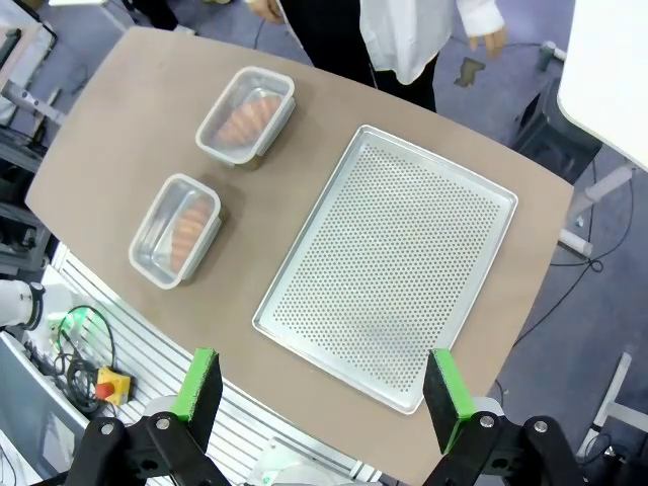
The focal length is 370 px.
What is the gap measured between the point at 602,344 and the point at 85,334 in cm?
193.7

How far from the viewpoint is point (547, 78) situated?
4.853 feet

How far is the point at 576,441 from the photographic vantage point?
47.13 inches

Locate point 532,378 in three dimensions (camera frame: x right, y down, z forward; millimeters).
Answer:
(864, 535, 1295)

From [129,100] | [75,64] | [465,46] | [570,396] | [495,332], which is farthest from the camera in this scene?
[75,64]

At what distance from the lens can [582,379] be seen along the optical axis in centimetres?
124.7

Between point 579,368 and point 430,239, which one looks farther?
point 579,368

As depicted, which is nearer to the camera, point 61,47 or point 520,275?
point 520,275

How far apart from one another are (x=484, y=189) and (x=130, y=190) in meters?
0.708

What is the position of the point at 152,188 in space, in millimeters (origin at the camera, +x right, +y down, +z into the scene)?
(-359, -127, 699)

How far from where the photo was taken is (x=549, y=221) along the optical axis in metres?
0.557

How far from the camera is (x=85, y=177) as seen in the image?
0.746 m

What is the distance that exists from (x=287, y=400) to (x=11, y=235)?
83.13 inches

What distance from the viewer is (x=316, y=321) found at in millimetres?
596

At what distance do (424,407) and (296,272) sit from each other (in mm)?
311

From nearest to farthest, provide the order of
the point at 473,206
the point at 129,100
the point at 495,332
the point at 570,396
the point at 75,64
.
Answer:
the point at 495,332 → the point at 473,206 → the point at 129,100 → the point at 570,396 → the point at 75,64

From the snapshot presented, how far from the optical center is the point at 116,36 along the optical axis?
2068 millimetres

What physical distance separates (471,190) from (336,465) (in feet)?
1.974

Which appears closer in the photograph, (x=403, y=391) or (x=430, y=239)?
(x=403, y=391)

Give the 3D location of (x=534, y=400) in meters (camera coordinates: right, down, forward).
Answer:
(0.880, 0.633, 1.276)

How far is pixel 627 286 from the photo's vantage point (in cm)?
126.7

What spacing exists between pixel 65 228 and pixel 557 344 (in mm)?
1768

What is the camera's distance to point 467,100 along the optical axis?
1.536 meters
